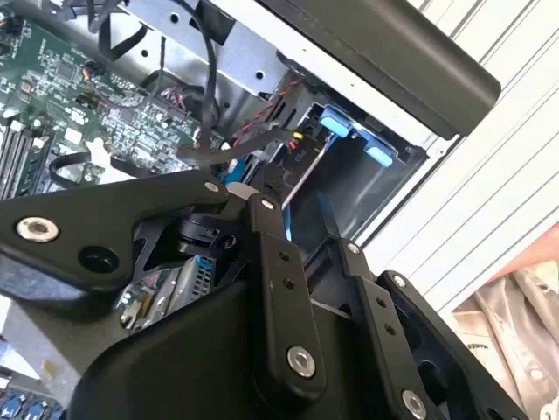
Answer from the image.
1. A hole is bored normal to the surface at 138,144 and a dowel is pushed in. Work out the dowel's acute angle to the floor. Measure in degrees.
88
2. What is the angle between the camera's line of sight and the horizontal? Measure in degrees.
61
